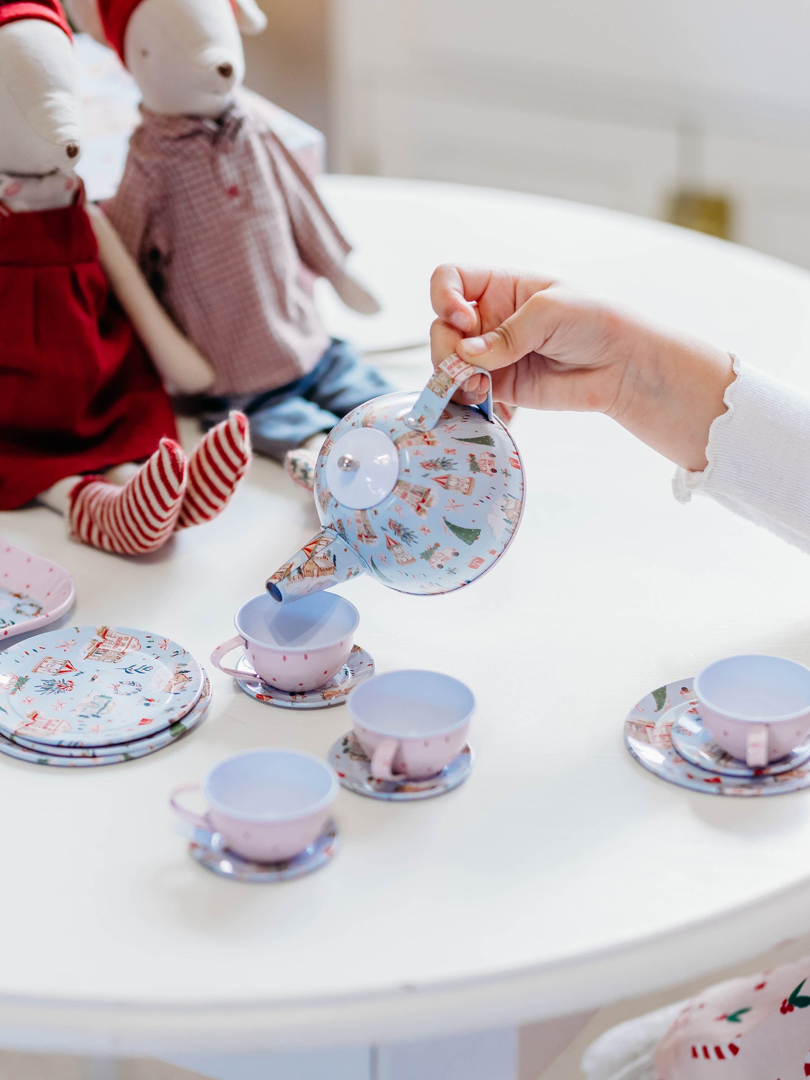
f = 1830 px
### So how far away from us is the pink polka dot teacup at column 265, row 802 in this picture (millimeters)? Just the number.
814

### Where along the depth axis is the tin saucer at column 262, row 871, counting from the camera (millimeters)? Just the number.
785

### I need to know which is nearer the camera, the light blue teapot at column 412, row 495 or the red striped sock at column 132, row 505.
light blue teapot

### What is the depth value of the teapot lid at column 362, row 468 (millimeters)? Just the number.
889

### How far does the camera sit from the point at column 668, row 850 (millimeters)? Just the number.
805

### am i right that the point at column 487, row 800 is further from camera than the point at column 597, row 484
nope

